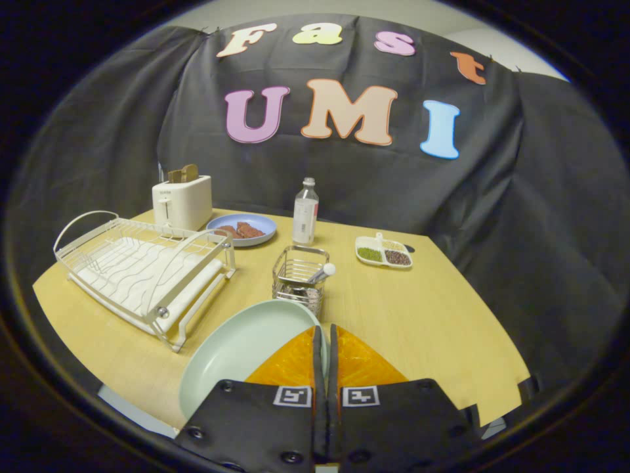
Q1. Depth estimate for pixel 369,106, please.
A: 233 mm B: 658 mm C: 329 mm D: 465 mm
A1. B: 658 mm

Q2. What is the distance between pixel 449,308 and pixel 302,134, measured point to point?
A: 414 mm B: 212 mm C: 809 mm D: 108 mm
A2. C: 809 mm

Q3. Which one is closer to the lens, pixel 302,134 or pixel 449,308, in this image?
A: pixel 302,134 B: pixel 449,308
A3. B: pixel 449,308

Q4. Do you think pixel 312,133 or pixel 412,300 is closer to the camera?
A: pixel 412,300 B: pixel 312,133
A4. A: pixel 412,300

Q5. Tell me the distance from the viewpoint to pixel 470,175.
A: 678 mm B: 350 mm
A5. A: 678 mm

